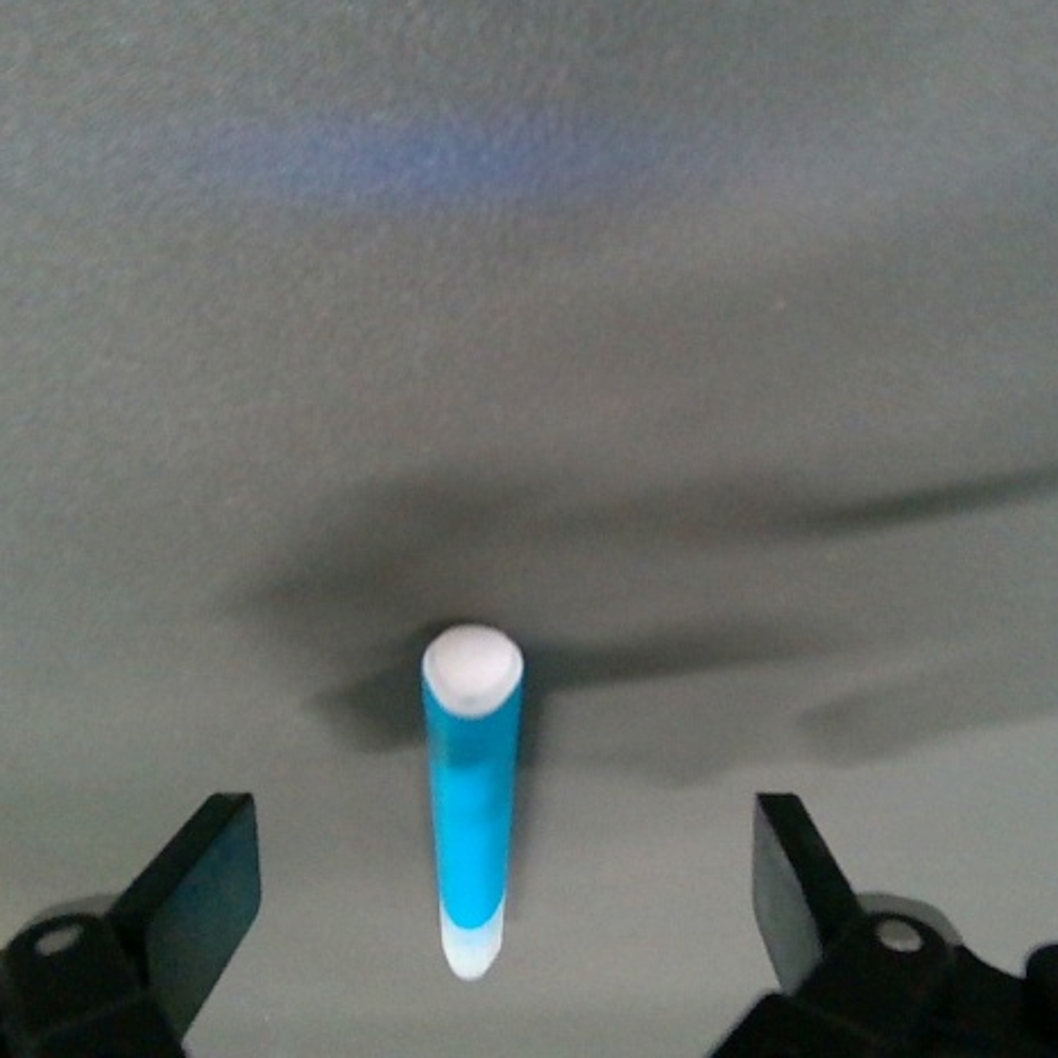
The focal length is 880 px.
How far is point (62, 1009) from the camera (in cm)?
9.5
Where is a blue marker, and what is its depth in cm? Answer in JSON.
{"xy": [472, 662], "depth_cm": 13.7}
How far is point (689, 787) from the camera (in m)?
0.180
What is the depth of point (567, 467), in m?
0.117
